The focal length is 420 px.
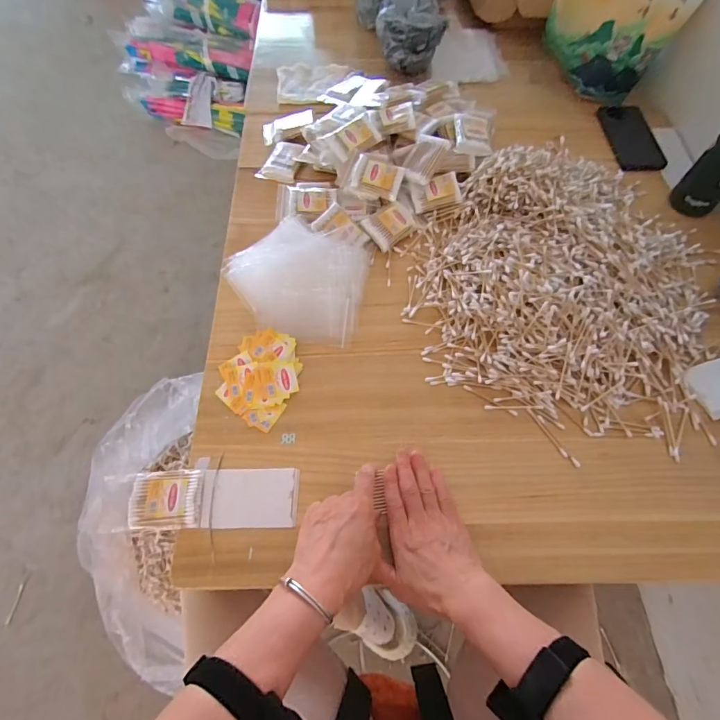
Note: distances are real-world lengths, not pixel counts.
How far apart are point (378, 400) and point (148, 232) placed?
1.20 metres

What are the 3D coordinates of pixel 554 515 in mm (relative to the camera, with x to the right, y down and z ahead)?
(209, 167, 449)

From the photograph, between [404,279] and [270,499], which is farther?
[404,279]

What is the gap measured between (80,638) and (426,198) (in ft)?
3.59

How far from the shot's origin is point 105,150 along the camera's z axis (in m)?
1.53

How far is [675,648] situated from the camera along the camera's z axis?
70.5cm

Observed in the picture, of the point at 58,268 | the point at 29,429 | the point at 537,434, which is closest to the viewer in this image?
the point at 537,434

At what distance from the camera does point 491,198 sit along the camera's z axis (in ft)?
2.00

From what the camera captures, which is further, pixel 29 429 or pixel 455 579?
pixel 29 429

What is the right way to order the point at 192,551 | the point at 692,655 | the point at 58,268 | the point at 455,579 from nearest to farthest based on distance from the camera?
1. the point at 455,579
2. the point at 192,551
3. the point at 692,655
4. the point at 58,268

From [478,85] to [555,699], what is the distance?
929 millimetres

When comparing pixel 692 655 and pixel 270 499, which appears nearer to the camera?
pixel 270 499

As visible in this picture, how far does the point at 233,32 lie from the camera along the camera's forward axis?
4.532 feet

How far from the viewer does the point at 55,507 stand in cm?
101.7

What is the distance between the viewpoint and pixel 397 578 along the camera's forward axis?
0.40 metres

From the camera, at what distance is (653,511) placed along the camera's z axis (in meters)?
0.45

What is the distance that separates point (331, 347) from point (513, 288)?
0.810 ft

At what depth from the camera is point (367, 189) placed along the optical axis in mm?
613

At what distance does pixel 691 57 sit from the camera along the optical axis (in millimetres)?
663

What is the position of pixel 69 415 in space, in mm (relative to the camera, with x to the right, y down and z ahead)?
(-764, 145, 1098)

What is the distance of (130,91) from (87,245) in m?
0.70

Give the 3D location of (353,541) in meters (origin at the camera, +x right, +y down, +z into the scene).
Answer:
(-0.006, 0.166, 0.382)

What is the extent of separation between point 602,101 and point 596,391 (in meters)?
0.56
